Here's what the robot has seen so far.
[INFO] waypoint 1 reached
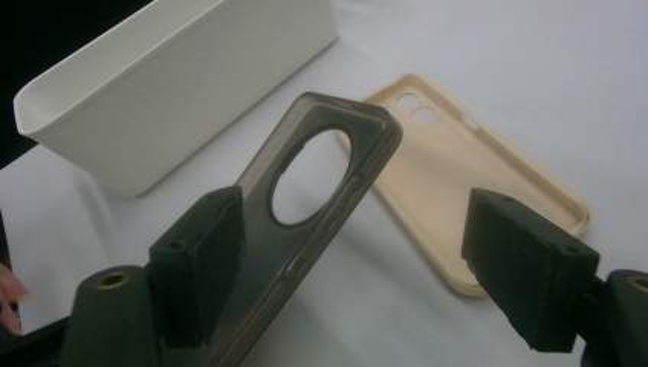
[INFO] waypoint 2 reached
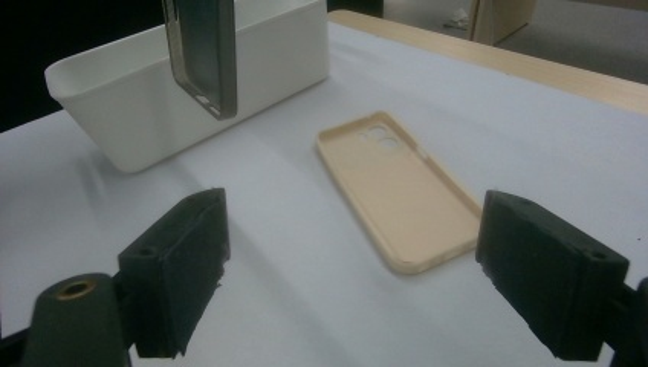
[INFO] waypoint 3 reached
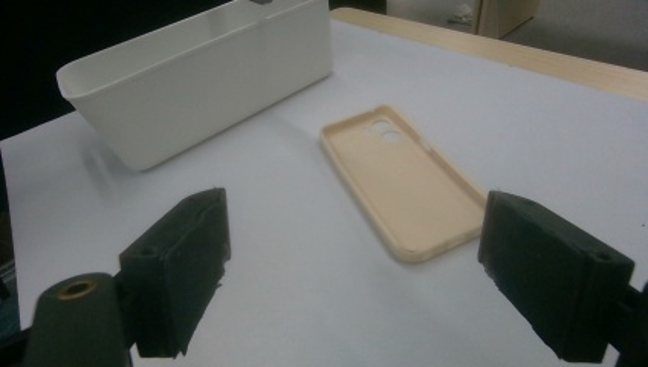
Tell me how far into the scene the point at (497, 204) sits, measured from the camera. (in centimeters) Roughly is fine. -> Somewhere near 9 centimetres.
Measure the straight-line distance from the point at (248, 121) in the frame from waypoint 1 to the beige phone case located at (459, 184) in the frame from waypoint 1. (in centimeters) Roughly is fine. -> Around 19 centimetres, point to point.
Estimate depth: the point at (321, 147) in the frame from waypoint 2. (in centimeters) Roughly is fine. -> 31 centimetres.
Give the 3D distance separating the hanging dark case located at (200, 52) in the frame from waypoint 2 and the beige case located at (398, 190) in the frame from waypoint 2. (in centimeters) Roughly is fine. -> ~17 centimetres
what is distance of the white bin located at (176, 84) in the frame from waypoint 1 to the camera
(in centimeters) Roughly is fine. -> Roughly 26 centimetres from the viewpoint.
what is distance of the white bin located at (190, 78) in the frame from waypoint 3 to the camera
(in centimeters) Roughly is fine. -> The white bin located at (190, 78) in the frame from waypoint 3 sits about 31 centimetres away.
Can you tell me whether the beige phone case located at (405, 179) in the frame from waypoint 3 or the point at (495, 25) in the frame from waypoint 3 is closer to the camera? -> I'd say the beige phone case located at (405, 179) in the frame from waypoint 3.
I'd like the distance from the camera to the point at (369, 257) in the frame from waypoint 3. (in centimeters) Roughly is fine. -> Depth: 23 centimetres.
